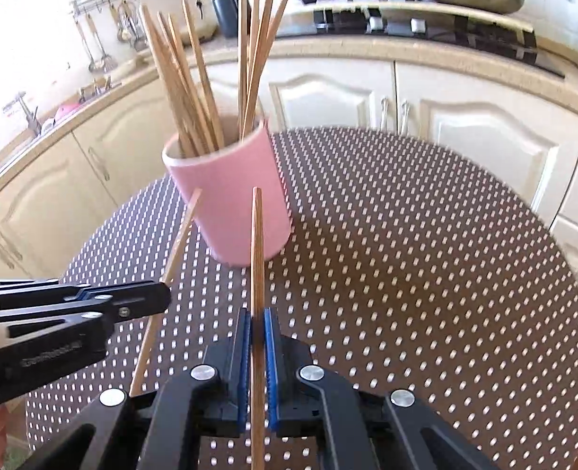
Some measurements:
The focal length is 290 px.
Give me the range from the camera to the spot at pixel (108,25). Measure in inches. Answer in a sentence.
Relative to the camera, the spot at pixel (108,25) sits at a depth of 39.5 in.
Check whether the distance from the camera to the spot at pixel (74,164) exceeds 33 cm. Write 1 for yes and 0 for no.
1
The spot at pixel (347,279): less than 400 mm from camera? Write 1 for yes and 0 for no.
1
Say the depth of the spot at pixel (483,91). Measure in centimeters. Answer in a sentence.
The spot at pixel (483,91) sits 41.9 cm from the camera.
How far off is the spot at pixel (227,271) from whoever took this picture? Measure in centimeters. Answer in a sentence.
Along the camera's viewing axis, the spot at pixel (227,271) is 26.8 cm out.
